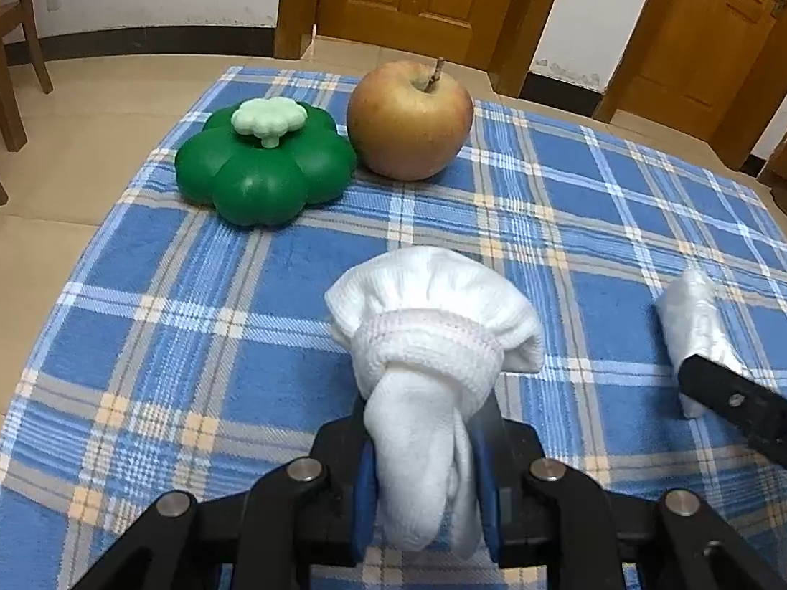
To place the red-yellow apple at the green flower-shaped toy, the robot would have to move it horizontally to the left in the image.
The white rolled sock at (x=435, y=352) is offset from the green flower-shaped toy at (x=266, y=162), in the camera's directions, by 79 millimetres right, 70 millimetres down and 98 millimetres back.
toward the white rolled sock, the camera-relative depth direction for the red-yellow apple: closer
